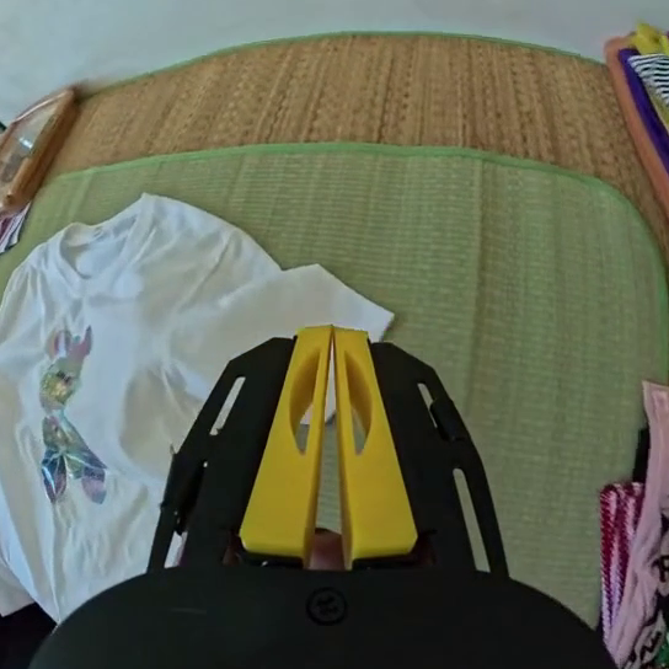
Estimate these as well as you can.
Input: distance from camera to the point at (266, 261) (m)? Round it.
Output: approx. 0.37 meters
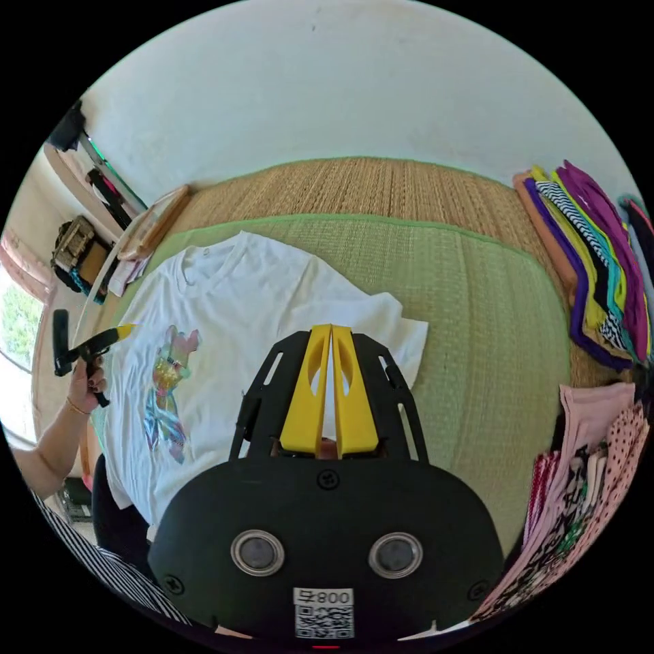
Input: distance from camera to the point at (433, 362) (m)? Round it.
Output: approx. 0.20 meters
